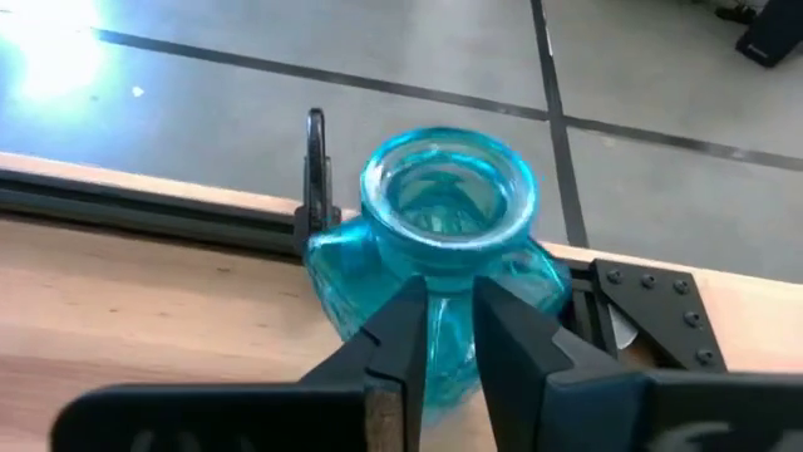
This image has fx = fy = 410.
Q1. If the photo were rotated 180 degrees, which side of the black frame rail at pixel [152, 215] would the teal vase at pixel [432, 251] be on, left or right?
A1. Left.

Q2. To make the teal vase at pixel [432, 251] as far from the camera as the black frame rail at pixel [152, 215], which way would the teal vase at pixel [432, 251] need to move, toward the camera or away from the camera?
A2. Away from the camera.

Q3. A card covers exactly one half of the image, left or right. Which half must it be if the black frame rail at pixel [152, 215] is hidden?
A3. Left.

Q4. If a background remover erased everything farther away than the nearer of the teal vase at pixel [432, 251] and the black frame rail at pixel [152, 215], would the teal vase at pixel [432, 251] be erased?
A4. No.

